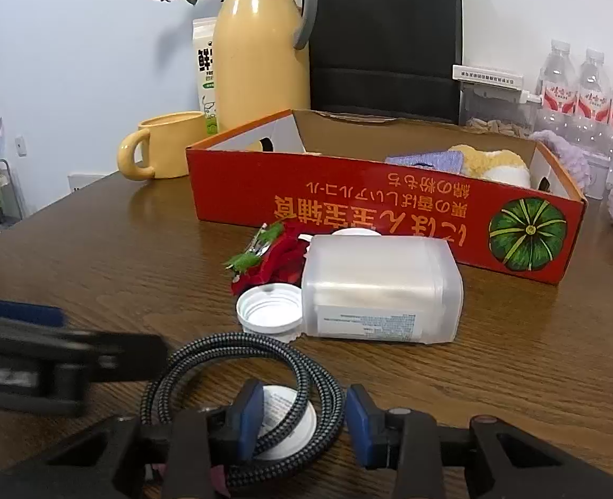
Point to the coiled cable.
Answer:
[247, 352]

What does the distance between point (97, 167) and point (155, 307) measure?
108.5cm

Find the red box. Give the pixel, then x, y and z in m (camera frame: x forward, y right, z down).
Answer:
(358,202), at (0.295, 0.039, -0.035)

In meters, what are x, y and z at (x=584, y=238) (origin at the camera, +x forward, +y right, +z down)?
(0.336, 0.287, -0.021)

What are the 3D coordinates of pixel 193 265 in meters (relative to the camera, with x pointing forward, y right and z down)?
(0.292, -0.086, 0.011)

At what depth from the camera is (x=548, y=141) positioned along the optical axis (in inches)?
16.33

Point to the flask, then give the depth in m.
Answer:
[262, 53], 0.477 m

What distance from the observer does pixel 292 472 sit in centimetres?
12.8

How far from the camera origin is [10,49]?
109.3 cm

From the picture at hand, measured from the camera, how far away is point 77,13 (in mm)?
888

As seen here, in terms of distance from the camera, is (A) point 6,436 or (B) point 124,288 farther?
(B) point 124,288

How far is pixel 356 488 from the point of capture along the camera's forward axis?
0.14 meters

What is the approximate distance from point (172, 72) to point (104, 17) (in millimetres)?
327

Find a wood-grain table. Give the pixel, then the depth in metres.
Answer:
[570, 395], 0.167 metres

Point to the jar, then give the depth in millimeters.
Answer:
(379,287), 198 millimeters

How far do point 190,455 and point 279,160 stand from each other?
25.9cm

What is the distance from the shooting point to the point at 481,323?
0.734 ft

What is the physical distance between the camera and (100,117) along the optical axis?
1.02 m

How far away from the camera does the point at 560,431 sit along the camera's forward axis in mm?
148

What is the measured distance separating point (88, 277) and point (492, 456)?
0.31 meters

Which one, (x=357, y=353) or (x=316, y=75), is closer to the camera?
(x=357, y=353)

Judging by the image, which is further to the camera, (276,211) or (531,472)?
(276,211)
